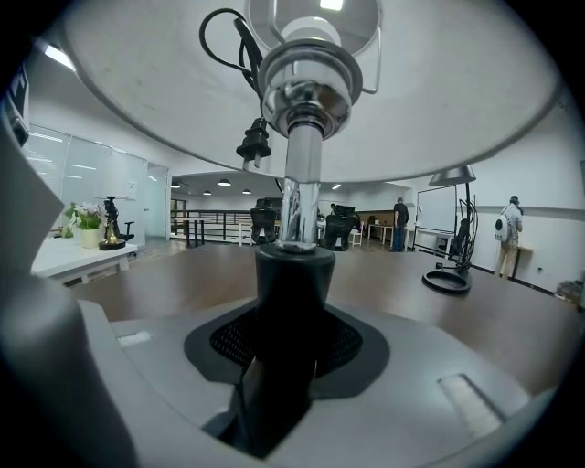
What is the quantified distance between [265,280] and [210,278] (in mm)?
279

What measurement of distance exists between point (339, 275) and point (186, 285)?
1.177 feet

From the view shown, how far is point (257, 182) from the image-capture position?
4.206m

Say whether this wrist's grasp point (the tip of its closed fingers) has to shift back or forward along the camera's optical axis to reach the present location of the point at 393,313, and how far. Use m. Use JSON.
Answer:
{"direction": "forward", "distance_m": 0.071}

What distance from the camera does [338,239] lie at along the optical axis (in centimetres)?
208.6

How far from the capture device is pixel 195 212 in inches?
155.43

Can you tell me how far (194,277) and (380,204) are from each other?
18.937ft

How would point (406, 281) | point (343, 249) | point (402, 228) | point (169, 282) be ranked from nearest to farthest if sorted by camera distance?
point (169, 282)
point (406, 281)
point (343, 249)
point (402, 228)

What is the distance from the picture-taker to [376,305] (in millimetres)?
204

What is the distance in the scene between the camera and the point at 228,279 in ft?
0.949

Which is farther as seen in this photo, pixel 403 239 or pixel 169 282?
pixel 403 239

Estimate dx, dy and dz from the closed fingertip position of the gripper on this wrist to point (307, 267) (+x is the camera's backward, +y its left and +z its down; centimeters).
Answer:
(3.4, -1.6, -3.3)

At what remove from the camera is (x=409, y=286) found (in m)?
0.260

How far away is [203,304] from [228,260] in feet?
0.760

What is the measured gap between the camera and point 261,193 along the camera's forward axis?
4270mm

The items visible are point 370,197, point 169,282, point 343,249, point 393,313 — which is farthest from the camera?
point 370,197

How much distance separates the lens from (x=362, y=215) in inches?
200.81

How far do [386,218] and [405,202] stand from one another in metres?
0.902

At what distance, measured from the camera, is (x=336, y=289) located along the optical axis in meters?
0.269

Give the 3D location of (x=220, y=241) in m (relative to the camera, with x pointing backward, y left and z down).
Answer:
(-3.787, 2.069, 0.328)

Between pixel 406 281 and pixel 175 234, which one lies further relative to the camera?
pixel 175 234

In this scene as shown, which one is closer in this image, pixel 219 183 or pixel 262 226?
pixel 262 226

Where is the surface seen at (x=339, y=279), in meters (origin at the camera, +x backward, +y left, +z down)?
(-0.321, -0.118, 0.120)

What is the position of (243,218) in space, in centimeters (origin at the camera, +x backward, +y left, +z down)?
(-412.5, 147.5, -38.8)

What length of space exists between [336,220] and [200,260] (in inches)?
73.45

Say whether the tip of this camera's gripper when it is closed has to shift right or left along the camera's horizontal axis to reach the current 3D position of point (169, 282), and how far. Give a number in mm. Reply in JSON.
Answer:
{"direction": "left", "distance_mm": 253}

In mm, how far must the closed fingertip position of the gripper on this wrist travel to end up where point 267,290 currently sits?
38
